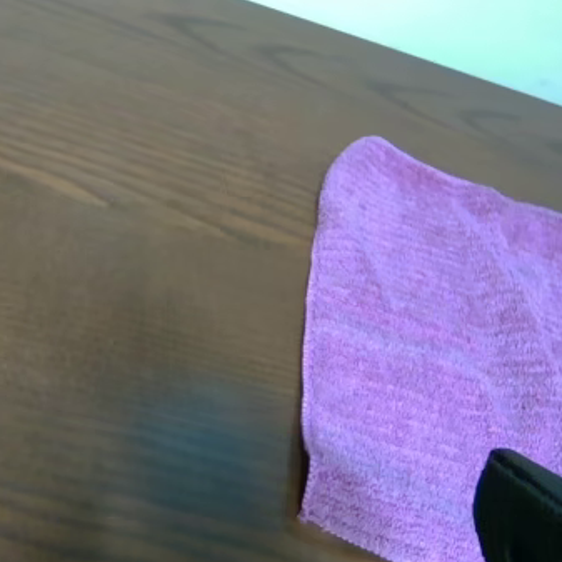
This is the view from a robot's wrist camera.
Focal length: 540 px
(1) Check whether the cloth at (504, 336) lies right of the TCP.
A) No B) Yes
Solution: B
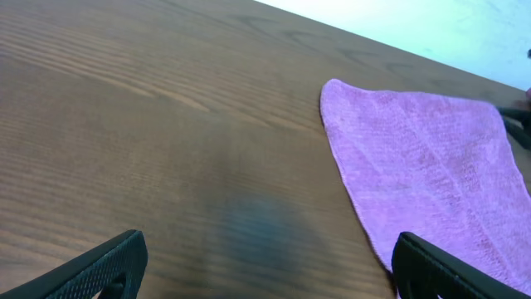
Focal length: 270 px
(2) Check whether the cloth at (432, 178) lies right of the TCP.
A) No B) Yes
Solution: B
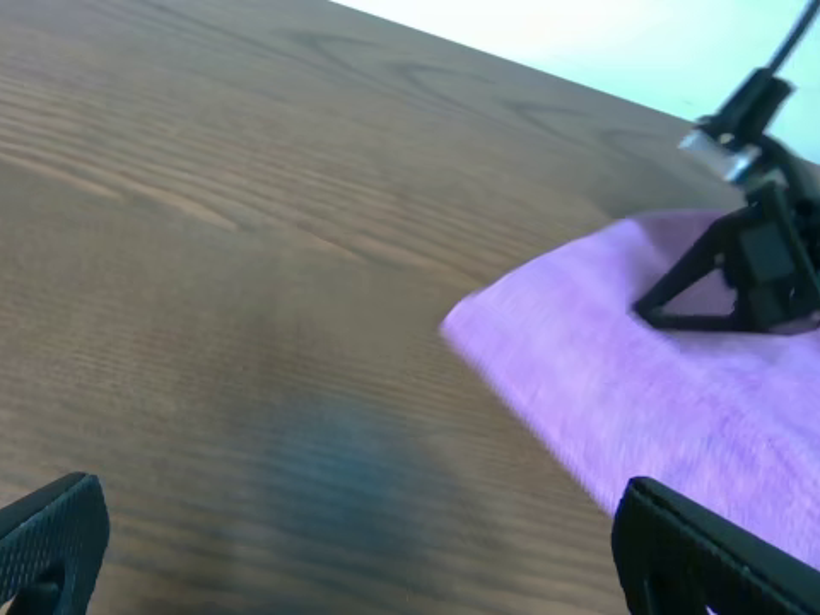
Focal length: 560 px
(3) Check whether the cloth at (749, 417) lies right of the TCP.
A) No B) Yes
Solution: B
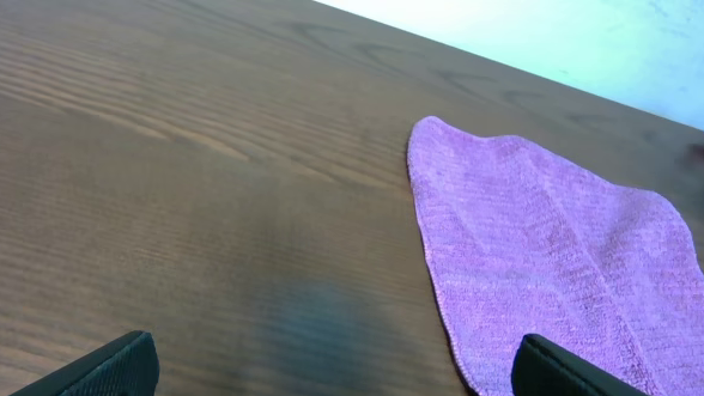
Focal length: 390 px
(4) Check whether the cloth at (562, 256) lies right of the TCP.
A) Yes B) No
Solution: A
